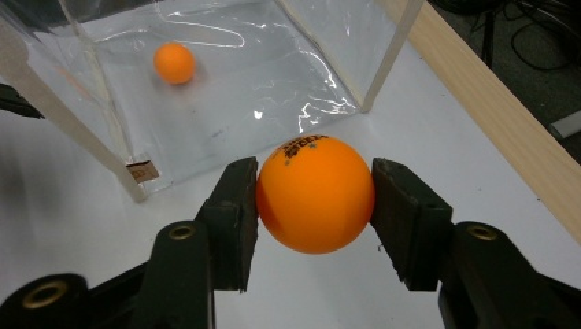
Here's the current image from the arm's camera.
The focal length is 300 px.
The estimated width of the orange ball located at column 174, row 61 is 3.9 cm.
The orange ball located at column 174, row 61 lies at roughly 28.8 cm from the camera.
